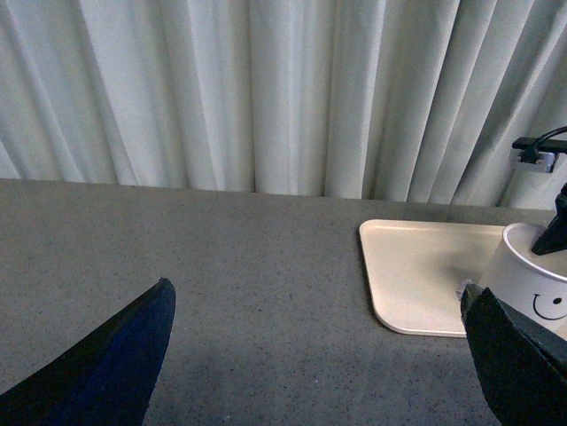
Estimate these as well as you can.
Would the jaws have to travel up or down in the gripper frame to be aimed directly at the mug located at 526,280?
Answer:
down
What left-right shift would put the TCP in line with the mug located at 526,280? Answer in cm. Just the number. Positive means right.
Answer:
23.4
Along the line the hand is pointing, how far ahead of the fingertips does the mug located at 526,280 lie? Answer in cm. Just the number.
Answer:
19.4
